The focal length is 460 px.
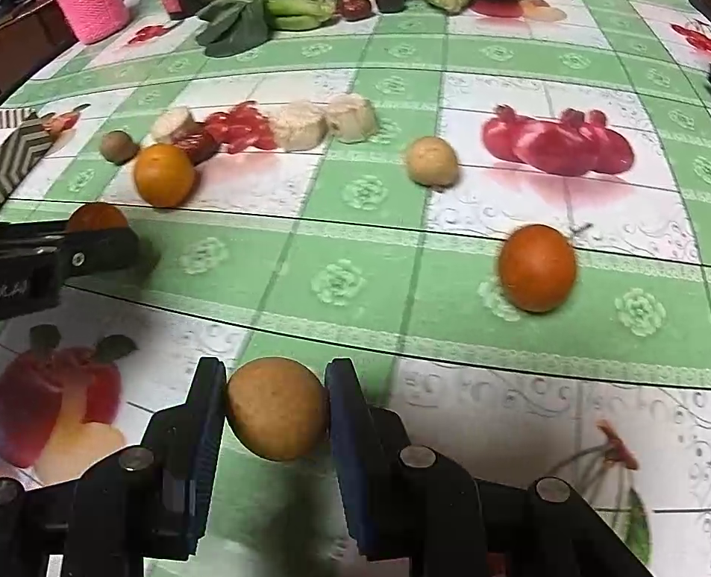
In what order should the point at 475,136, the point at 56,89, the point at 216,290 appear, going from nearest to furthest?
the point at 216,290 → the point at 475,136 → the point at 56,89

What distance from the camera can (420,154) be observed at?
19.9 cm

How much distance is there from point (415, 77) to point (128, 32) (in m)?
0.400

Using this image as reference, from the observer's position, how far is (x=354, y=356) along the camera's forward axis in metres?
0.166

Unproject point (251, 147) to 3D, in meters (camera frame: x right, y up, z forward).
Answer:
(-0.058, 0.081, 0.249)

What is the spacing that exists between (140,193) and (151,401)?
0.117 m

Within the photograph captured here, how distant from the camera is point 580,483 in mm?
127

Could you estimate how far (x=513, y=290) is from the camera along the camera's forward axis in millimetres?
157

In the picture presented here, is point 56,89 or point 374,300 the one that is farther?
point 56,89

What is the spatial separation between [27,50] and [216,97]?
1493 millimetres

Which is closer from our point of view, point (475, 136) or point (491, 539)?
point (491, 539)

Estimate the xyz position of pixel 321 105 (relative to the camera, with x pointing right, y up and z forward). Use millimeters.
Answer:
(-18, 112, 265)

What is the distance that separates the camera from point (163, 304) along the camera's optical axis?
19.0 cm

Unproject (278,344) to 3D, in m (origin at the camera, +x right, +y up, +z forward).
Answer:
(-0.029, -0.022, 0.172)

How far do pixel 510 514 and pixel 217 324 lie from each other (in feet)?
0.454

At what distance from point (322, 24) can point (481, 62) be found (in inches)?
5.99

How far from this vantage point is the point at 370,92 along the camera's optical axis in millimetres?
267

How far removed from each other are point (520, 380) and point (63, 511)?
14.0 centimetres

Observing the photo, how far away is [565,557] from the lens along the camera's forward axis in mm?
60

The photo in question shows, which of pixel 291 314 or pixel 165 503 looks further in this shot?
pixel 291 314

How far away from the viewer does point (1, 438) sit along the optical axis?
15.3 cm

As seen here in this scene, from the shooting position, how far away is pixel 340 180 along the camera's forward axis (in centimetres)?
22.3

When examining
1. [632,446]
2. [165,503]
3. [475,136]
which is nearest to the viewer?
[165,503]
